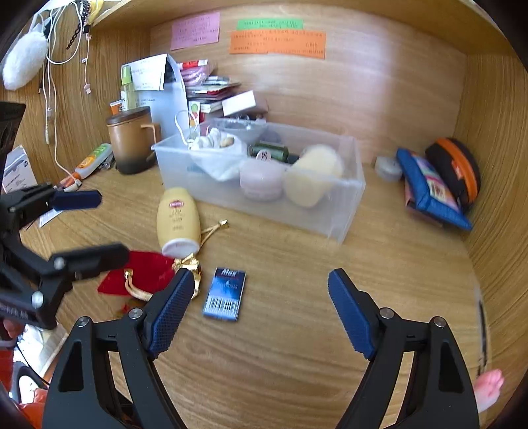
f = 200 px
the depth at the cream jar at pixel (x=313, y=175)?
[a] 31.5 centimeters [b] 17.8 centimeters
b

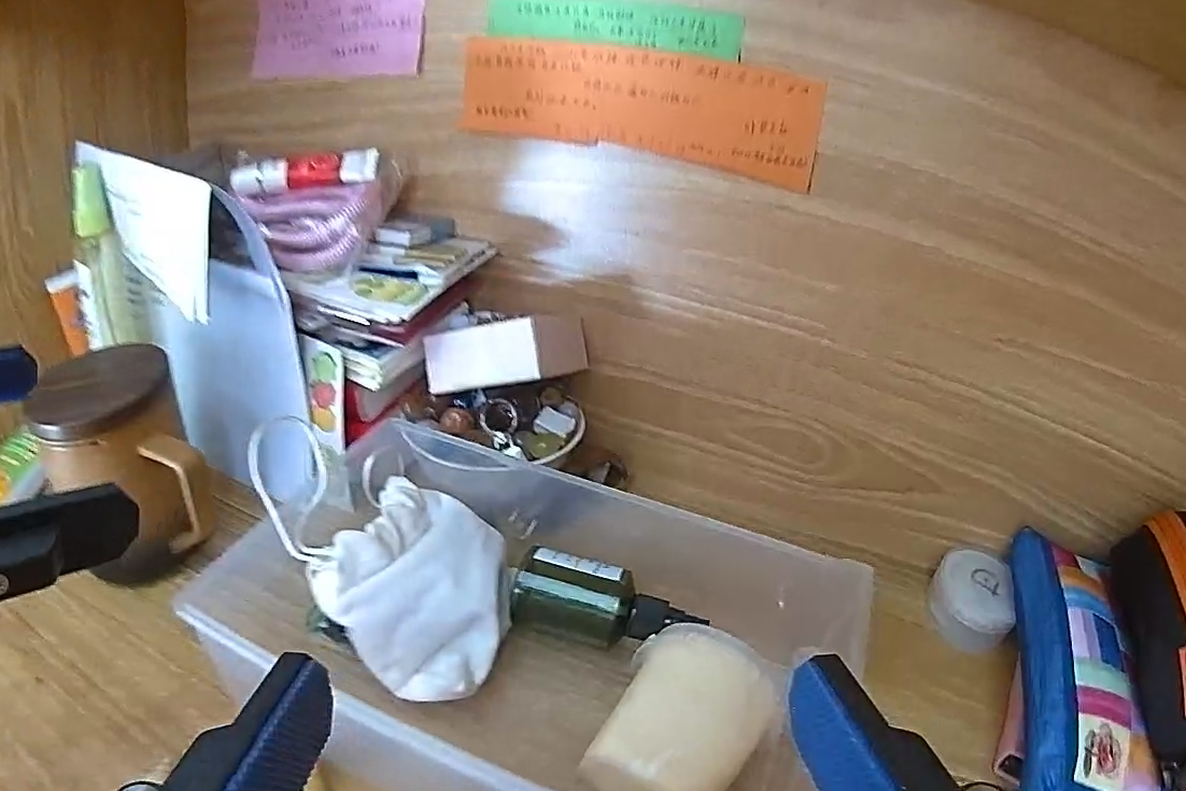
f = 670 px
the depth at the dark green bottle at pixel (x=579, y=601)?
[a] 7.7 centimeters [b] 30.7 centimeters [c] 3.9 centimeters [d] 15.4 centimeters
b

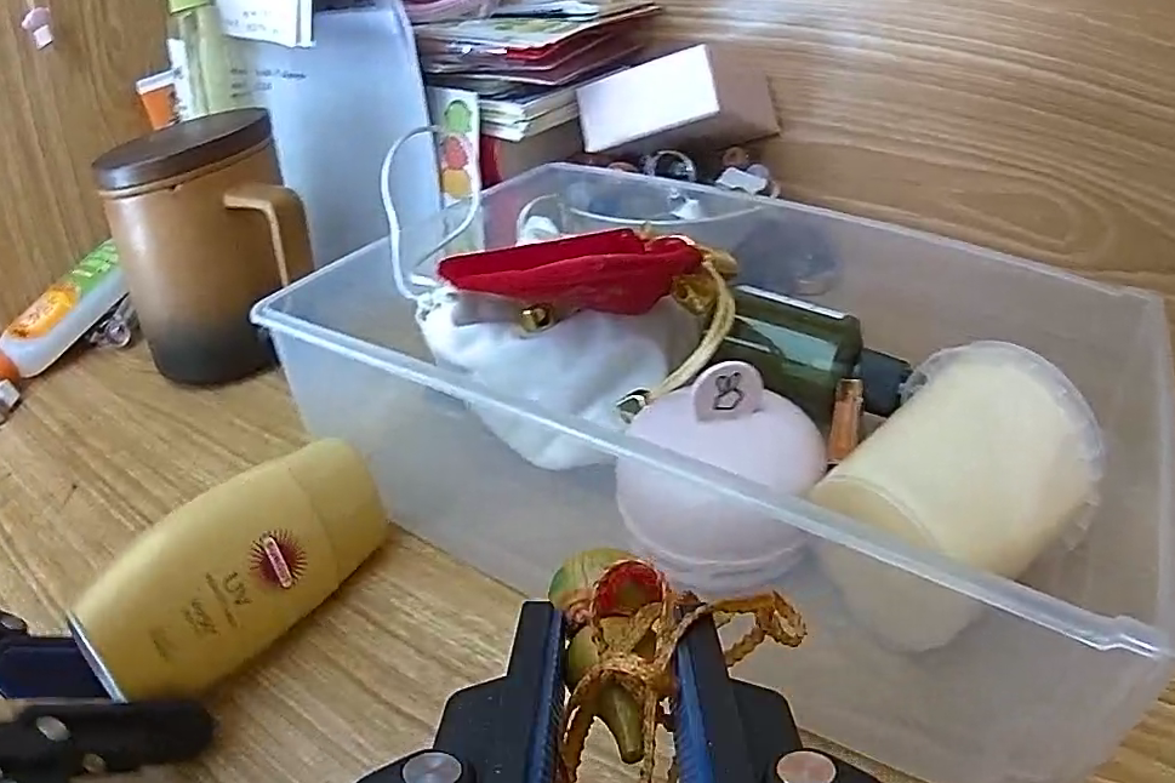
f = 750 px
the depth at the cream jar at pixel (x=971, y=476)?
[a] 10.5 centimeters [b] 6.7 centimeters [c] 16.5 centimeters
c

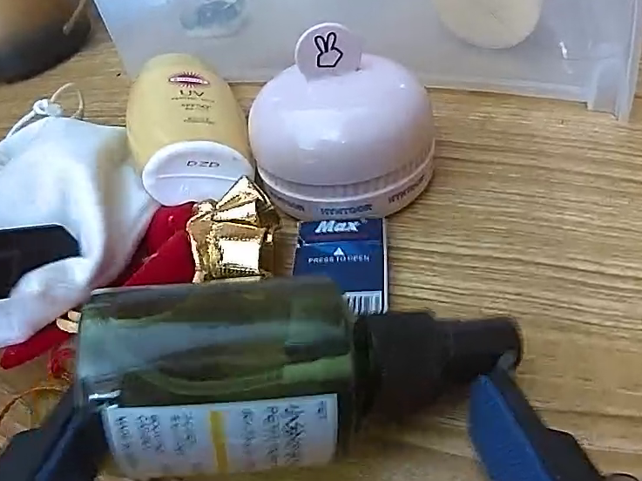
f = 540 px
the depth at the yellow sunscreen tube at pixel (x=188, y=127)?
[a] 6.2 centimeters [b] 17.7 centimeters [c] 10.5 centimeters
b

